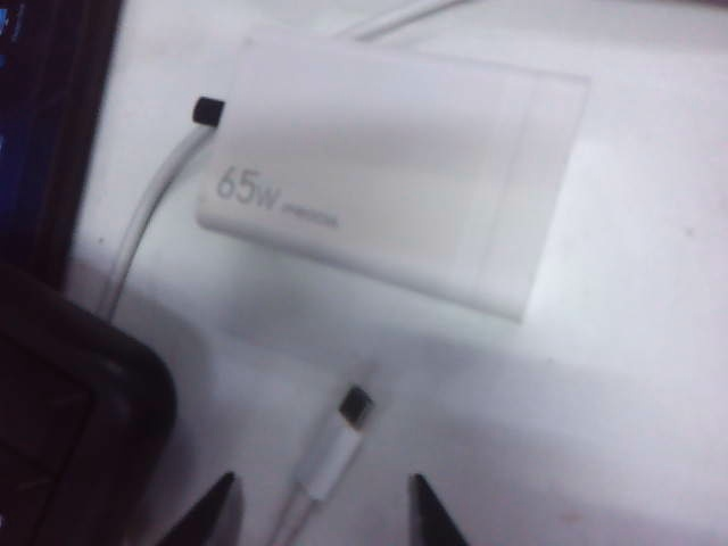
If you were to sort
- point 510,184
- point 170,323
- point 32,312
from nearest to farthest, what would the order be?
point 510,184
point 32,312
point 170,323

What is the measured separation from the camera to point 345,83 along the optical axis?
0.097 metres

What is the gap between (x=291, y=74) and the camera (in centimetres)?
10.0

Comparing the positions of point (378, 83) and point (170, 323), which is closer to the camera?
point (378, 83)

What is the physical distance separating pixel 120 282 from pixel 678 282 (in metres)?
0.136

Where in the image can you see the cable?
[342, 437]

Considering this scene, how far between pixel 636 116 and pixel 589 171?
0.015m

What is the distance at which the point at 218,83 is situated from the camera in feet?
0.457

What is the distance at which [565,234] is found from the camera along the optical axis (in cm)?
11.2

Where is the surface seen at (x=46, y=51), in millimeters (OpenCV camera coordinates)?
(-92, -63, 145)

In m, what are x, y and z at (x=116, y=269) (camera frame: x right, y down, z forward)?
(-0.071, -0.001, 0.143)

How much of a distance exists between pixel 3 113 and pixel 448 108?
0.132m

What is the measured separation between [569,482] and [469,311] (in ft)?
0.133

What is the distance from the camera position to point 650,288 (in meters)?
0.107

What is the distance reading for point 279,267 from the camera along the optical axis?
130 millimetres

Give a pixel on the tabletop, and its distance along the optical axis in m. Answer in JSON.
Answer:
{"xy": [637, 377], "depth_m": 0.106}

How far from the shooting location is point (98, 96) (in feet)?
0.481

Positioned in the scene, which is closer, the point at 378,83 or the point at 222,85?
the point at 378,83

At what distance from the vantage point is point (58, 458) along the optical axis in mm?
103
